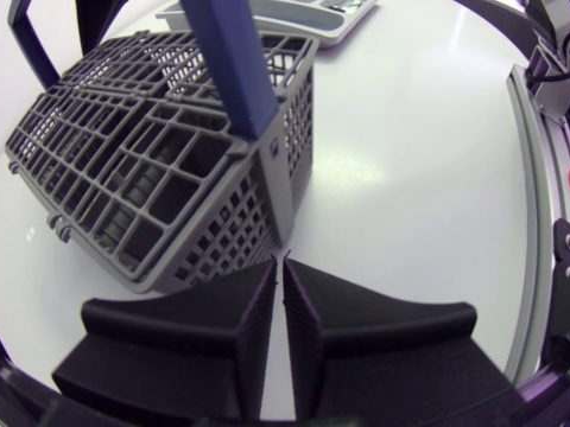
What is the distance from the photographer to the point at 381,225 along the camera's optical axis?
20.0 cm

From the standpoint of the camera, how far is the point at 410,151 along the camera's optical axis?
0.229 meters

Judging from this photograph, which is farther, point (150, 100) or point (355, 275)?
point (355, 275)

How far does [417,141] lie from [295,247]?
157mm

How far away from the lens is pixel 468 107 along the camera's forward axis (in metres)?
0.252

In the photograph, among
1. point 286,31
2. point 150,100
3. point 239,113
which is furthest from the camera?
point 286,31

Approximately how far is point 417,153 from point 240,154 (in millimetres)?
196

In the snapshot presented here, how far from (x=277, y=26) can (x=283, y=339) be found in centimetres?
36.2

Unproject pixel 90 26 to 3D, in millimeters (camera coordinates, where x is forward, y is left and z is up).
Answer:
(161, 189, 177)

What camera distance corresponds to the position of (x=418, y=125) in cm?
24.3

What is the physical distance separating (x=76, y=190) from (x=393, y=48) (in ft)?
1.341

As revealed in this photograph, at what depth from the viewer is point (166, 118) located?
0.108m

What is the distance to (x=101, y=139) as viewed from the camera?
0.352 ft

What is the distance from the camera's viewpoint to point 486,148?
22.3 cm

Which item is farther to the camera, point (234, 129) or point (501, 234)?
point (501, 234)

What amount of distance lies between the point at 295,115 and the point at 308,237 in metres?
0.096

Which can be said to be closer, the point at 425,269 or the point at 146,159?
the point at 146,159

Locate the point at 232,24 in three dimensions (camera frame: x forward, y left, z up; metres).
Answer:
(0.060, 0.015, 0.052)

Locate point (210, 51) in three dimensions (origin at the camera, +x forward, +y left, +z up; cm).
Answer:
(6.5, 2.1, 4.6)

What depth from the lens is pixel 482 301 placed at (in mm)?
161

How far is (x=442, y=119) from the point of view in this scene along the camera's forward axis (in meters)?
0.245

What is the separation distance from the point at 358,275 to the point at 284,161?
0.339ft

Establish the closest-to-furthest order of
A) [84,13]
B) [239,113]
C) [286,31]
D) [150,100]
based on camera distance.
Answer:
[239,113] → [150,100] → [84,13] → [286,31]
